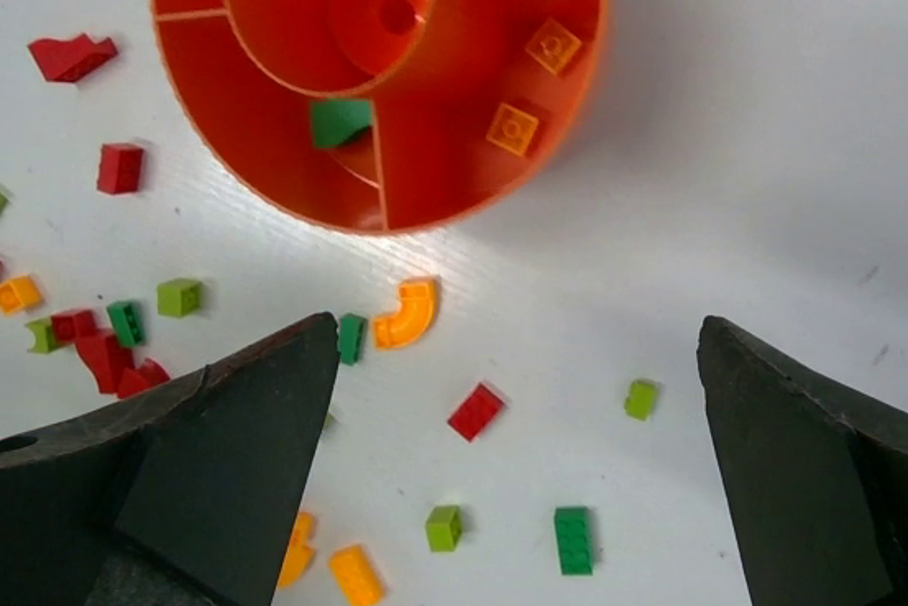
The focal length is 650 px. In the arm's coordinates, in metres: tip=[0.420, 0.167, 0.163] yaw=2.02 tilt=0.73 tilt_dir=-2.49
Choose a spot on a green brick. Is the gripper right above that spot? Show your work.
Green brick: at (444, 524)
Where the gripper would land: (587, 236)
Error right in the picture ≈ -0.068 m
Error up in the picture ≈ -0.144 m
Picture right, in the arm's axes = (cos(yaw), sin(yaw)) = (cos(2.02), sin(2.02)) = (-0.434, 0.901)
Picture up, in the arm's axes = (-sin(yaw), cos(yaw)) = (-0.901, -0.434)
Move = error right × picture right + error up × picture up = -0.068 × (-0.434, 0.901) + (-0.144) × (-0.901, -0.434) = (0.159, 0.001) m
Goal = tip + move = (0.420, 0.167) + (0.159, 0.001) = (0.579, 0.168) m
Distance to move = √(0.159² + 0.001²) = 0.159 m
Lined up (within 0.02 m)? 0.159 ≥ 0.02, so no
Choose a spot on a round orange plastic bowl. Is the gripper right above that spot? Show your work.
Round orange plastic bowl: at (304, 43)
Where the gripper would land: (587, 236)
Error right in the picture ≈ -0.083 m
Error up in the picture ≈ 0.074 m
Picture right, in the arm's axes = (cos(yaw), sin(yaw)) = (cos(2.02), sin(2.02)) = (-0.434, 0.901)
Picture up, in the arm's axes = (-sin(yaw), cos(yaw)) = (-0.901, -0.434)
Move = error right × picture right + error up × picture up = -0.083 × (-0.434, 0.901) + 0.074 × (-0.901, -0.434) = (-0.031, -0.107) m
Goal = tip + move = (0.420, 0.167) + (-0.031, -0.107) = (0.389, 0.060) m
Distance to move = √((-0.031)² + (-0.107)²) = 0.111 m
Lined up (within 0.02 m)? 0.111 ≥ 0.02, so no
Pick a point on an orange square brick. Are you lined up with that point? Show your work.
Orange square brick: at (513, 130)
Where the gripper would land: (587, 236)
Error right in the picture ≈ -0.025 m
Error up in the picture ≈ 0.047 m
Picture right, in the arm's axes = (cos(yaw), sin(yaw)) = (cos(2.02), sin(2.02)) = (-0.434, 0.901)
Picture up, in the arm's axes = (-sin(yaw), cos(yaw)) = (-0.901, -0.434)
Move = error right × picture right + error up × picture up = -0.025 × (-0.434, 0.901) + 0.047 × (-0.901, -0.434) = (-0.031, -0.043) m
Goal = tip + move = (0.420, 0.167) + (-0.031, -0.043) = (0.389, 0.124) m
Distance to move = √((-0.031)² + (-0.043)²) = 0.053 m
Lined up (within 0.02 m)? 0.053 ≥ 0.02, so no
